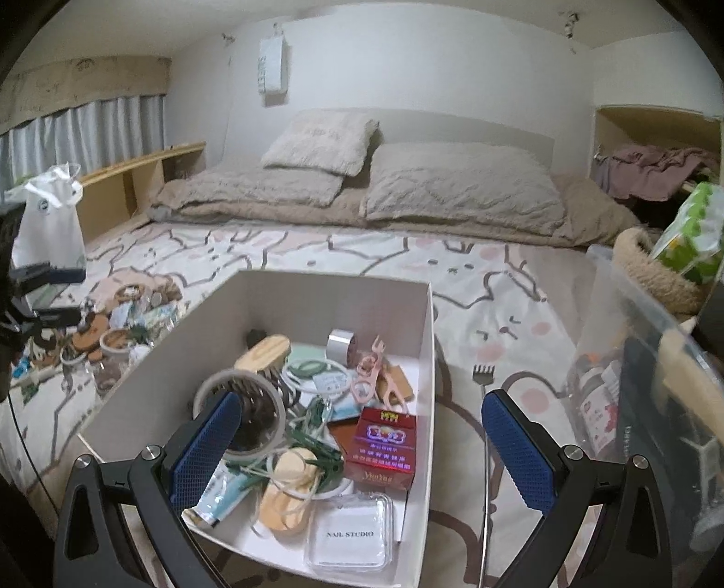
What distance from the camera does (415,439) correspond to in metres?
0.229

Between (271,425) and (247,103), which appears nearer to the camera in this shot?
(271,425)

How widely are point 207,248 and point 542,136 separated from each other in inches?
55.76

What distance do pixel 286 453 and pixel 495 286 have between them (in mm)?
491

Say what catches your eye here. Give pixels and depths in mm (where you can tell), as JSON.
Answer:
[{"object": "metal back scratcher", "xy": [485, 454], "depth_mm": 245}, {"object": "clear plastic bin", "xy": [637, 315]}, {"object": "white bag", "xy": [49, 223]}, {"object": "box", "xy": [314, 297], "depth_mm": 372}]

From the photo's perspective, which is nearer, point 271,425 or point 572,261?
point 271,425

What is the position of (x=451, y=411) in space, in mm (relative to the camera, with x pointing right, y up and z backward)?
(105, -135, -299)

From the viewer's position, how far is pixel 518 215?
76.4 centimetres

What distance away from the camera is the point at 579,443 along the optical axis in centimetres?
23.3

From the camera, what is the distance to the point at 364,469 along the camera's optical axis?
192 millimetres

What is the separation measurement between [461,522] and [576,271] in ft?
2.258

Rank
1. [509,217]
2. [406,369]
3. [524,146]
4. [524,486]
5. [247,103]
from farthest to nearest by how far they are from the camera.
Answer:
1. [247,103]
2. [524,146]
3. [509,217]
4. [406,369]
5. [524,486]

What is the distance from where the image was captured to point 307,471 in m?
0.214

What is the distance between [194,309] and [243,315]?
108 mm

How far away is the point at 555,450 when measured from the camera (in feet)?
0.200

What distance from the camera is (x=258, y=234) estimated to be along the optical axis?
0.784 m

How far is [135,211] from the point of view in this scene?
1.086m

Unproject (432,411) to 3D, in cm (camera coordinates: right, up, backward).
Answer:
(4.7, -7.7, -17.2)
